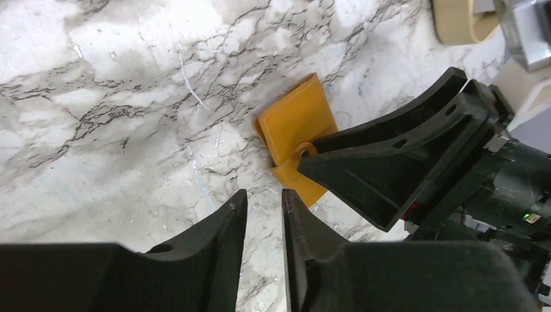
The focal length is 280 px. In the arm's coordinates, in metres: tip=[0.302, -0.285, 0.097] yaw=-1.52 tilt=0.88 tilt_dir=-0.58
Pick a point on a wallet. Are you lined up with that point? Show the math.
Wallet: at (297, 120)
Spot straight below the gripper: (204, 165)
Offset right in the picture ≈ 0.075 m
Offset up in the picture ≈ 0.032 m
Picture right, in the arm's axes = (cos(yaw), sin(yaw)) = (cos(-1.52), sin(-1.52)) = (0.051, -0.999)
Picture up, in the arm's axes = (-sin(yaw), cos(yaw)) = (0.999, 0.051)
Move = offset right × picture right + offset up × picture up = 0.075 × (0.051, -0.999) + 0.032 × (0.999, 0.051) = (0.036, -0.073) m
Target = tip + move = (0.302, -0.285) + (0.036, -0.073) = (0.338, -0.358) m
Distance to move = √(0.036² + (-0.073)²) = 0.081 m
Lined up (within 0.02 m)? 0.081 ≥ 0.02, so no
